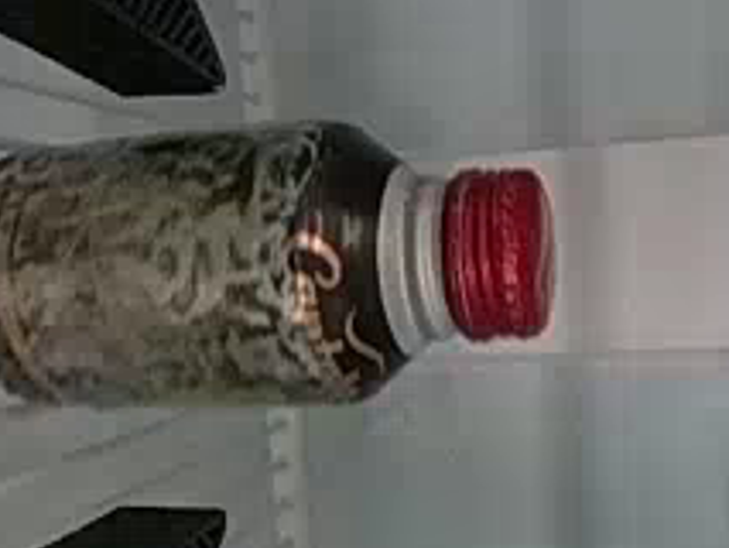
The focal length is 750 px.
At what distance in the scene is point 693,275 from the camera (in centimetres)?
27.0

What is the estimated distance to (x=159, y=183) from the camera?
0.16m

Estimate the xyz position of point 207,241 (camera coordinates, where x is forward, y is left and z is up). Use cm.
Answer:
(15.5, 3.0, 0.6)

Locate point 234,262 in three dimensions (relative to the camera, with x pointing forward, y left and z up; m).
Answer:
(0.152, 0.024, 0.002)

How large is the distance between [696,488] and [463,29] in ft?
0.71

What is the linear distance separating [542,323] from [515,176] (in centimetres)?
3.1

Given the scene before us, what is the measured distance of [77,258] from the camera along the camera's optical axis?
166 millimetres

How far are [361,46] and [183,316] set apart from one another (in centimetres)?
20.5

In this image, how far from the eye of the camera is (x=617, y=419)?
300mm

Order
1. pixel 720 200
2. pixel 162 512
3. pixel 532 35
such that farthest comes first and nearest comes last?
1. pixel 532 35
2. pixel 720 200
3. pixel 162 512

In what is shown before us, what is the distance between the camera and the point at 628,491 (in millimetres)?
300

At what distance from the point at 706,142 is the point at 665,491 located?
14.5 cm

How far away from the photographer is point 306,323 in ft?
0.49

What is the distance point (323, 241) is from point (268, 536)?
0.723 ft

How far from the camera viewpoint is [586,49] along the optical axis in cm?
29.4

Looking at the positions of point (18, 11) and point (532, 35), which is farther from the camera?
point (532, 35)

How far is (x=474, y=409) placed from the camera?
324mm

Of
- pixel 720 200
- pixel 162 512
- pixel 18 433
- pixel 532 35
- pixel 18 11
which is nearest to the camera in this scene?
pixel 18 11

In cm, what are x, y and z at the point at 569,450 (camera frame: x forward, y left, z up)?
(30.9, -8.8, -7.6)

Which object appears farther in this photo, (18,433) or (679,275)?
(679,275)

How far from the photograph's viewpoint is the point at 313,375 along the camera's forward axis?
0.514 feet

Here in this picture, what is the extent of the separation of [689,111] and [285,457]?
22.4 centimetres

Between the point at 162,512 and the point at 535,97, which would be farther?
the point at 535,97
